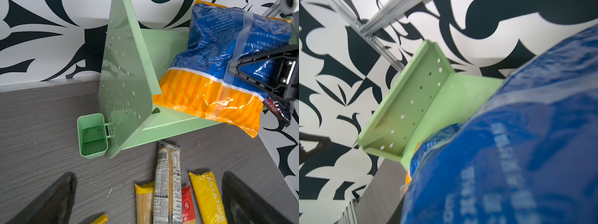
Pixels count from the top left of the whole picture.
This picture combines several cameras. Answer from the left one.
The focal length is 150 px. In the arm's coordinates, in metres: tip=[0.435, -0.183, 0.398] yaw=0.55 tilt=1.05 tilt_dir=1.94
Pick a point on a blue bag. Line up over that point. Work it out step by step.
Blue bag: pixel (217, 59)
Where the gripper would land: (101, 193)
Gap right in the image ≈ 0.114 m
Gap up in the image ≈ 0.148 m
Image right, in the arm's axes = (cos(yaw), sin(yaw)) = (cos(0.55), sin(0.55)) = (0.853, 0.523)
Image up, in the arm's axes = (-sin(yaw), cos(yaw)) = (-0.523, 0.853)
Move = gap right × image right + gap up × image up = 0.114 × (0.853, 0.523) + 0.148 × (-0.523, 0.853) = (0.020, 0.186) m
New position = tip + move = (0.435, -0.183) + (0.020, 0.186) = (0.455, 0.003) m
Length of the move = √(0.020² + 0.186²) = 0.187 m
Lined up before the move (within 0.02 m)? 0.187 ≥ 0.02, so no
